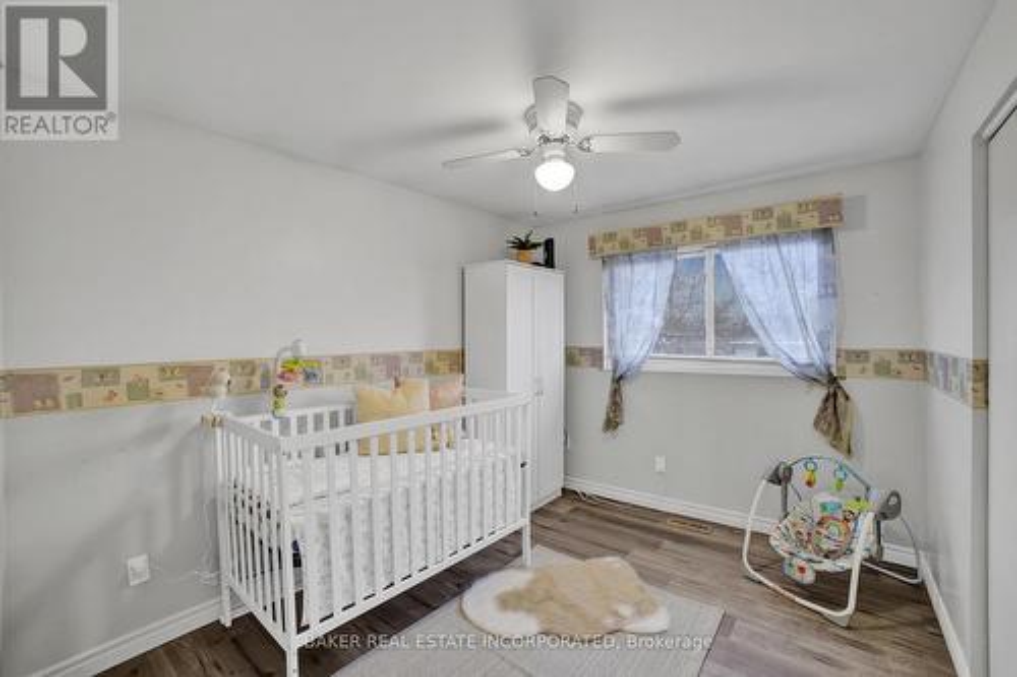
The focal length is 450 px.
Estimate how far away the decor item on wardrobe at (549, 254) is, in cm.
371.7
